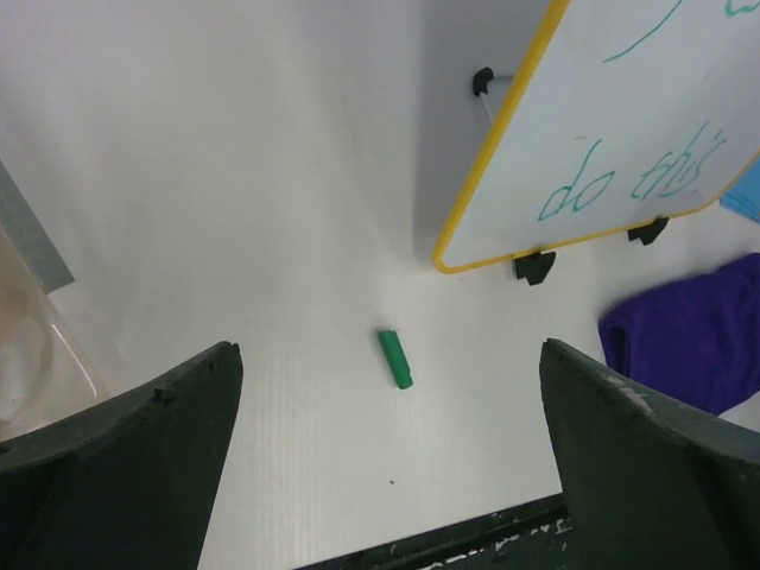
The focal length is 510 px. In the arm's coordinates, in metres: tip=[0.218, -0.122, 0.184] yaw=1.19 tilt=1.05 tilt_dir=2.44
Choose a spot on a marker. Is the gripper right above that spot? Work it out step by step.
Marker: pixel (388, 339)
Going straight down, the gripper lands at: (246, 342)
Offset right in the image ≈ 0.092 m
Offset up in the image ≈ 0.001 m
Image right, in the arm's axes = (cos(yaw), sin(yaw)) = (cos(1.19), sin(1.19)) = (0.372, 0.928)
Image up, in the arm's axes = (-sin(yaw), cos(yaw)) = (-0.928, 0.372)
Move = offset right × image right + offset up × image up = 0.092 × (0.372, 0.928) + 0.001 × (-0.928, 0.372) = (0.033, 0.086) m
Target = tip + move = (0.218, -0.122) + (0.033, 0.086) = (0.251, -0.036) m
Distance to move = √(0.033² + 0.086²) = 0.092 m
Lined up (within 0.02 m)? 0.092 ≥ 0.02, so no
